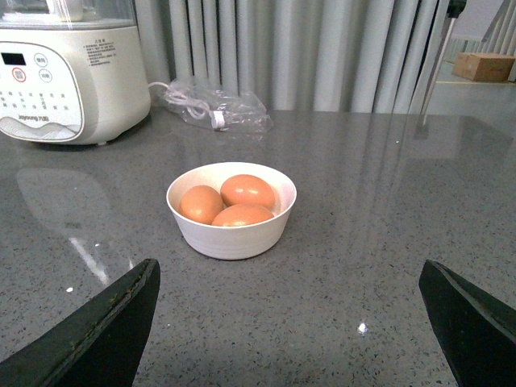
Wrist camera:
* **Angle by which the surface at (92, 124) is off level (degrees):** 74°
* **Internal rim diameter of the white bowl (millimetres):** 112 mm
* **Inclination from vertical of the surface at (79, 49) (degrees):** 6°
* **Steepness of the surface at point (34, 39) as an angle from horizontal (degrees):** 71°
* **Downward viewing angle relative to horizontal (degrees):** 30°
